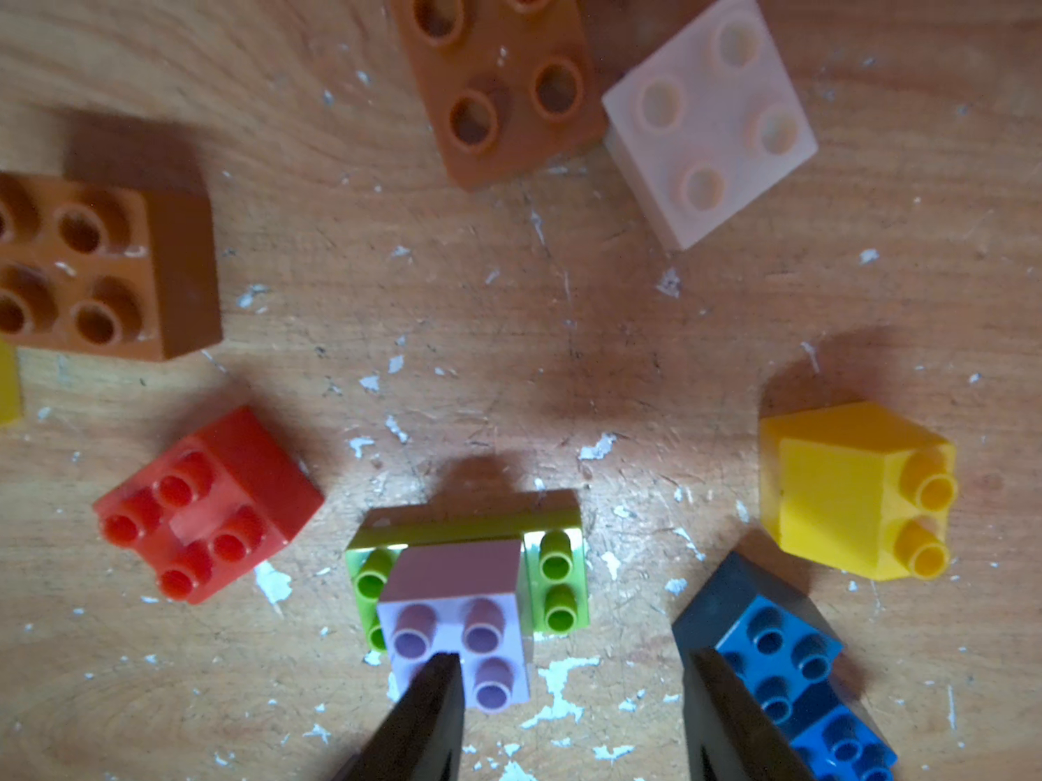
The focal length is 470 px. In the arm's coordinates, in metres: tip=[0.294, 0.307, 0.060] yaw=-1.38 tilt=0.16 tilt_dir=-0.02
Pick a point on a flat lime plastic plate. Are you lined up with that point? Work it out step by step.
Flat lime plastic plate: at (556, 579)
Going straight down, the gripper lands at: (572, 570)
Gap right in the image ≈ -0.004 m
Gap up in the image ≈ -0.001 m
Image right, in the arm's axes = (cos(yaw), sin(yaw)) = (cos(-1.38), sin(-1.38)) = (0.190, -0.982)
Image up, in the arm's axes = (-sin(yaw), cos(yaw)) = (0.982, 0.190)
Move = gap right * image right + gap up * image up = -0.004 * (0.190, -0.982) + (-0.001) * (0.982, 0.190) = (-0.002, 0.004) m
Goal = tip + move = (0.294, 0.307) + (-0.002, 0.004) = (0.292, 0.311) m
Length of the move = sqrt((-0.002)^2 + 0.004^2) = 0.004 m
Lined up (within 0.02 m)? 0.004 < 0.02, so yes
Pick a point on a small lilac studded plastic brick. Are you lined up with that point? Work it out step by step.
Small lilac studded plastic brick: at (453, 632)
Going straight down, the gripper lands at: (572, 570)
Gap right in the image ≈ -0.028 m
Gap up in the image ≈ -0.002 m
Image right, in the arm's axes = (cos(yaw), sin(yaw)) = (cos(-1.38), sin(-1.38)) = (0.190, -0.982)
Image up, in the arm's axes = (-sin(yaw), cos(yaw)) = (0.982, 0.190)
Move = gap right * image right + gap up * image up = -0.028 * (0.190, -0.982) + (-0.002) * (0.982, 0.190) = (-0.007, 0.027) m
Goal = tip + move = (0.294, 0.307) + (-0.007, 0.027) = (0.287, 0.334) m
Length of the move = sqrt((-0.007)^2 + 0.027^2) = 0.028 m
Lined up (within 0.02 m)? 0.028 >= 0.02, so no
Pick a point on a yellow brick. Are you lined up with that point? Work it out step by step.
Yellow brick: at (846, 493)
Going straight down, the gripper lands at: (572, 570)
Gap right in the image ≈ 0.065 m
Gap up in the image ≈ 0.025 m
Image right, in the arm's axes = (cos(yaw), sin(yaw)) = (cos(-1.38), sin(-1.38)) = (0.190, -0.982)
Image up, in the arm's axes = (-sin(yaw), cos(yaw)) = (0.982, 0.190)
Move = gap right * image right + gap up * image up = 0.065 * (0.190, -0.982) + 0.025 * (0.982, 0.190) = (0.037, -0.059) m
Goal = tip + move = (0.294, 0.307) + (0.037, -0.059) = (0.331, 0.248) m
Length of the move = sqrt(0.037^2 + (-0.059)^2) = 0.070 m
Lined up (within 0.02 m)? 0.070 >= 0.02, so no
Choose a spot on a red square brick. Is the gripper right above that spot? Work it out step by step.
Red square brick: at (209, 505)
Going straight down, the gripper lands at: (572, 570)
Gap right in the image ≈ -0.085 m
Gap up in the image ≈ 0.024 m
Image right, in the arm's axes = (cos(yaw), sin(yaw)) = (cos(-1.38), sin(-1.38)) = (0.190, -0.982)
Image up, in the arm's axes = (-sin(yaw), cos(yaw)) = (0.982, 0.190)
Move = gap right * image right + gap up * image up = -0.085 * (0.190, -0.982) + 0.024 * (0.982, 0.190) = (0.007, 0.088) m
Goal = tip + move = (0.294, 0.307) + (0.007, 0.088) = (0.301, 0.395) m
Length of the move = sqrt(0.007^2 + 0.088^2) = 0.088 m
Lined up (within 0.02 m)? 0.088 >= 0.02, so no
